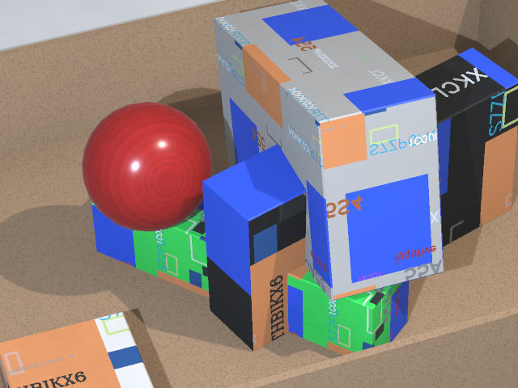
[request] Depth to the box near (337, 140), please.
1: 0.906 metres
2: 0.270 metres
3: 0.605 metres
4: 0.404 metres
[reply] 1
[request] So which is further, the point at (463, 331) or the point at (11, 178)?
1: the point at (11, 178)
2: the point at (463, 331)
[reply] 1
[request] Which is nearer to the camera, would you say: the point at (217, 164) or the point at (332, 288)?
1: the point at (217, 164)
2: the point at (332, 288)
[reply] 2
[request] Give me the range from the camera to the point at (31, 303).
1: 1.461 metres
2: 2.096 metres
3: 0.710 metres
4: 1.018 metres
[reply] 4
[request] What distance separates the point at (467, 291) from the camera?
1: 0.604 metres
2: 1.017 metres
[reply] 2
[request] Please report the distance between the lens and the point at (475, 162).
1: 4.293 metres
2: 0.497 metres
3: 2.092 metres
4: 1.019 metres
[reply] 4
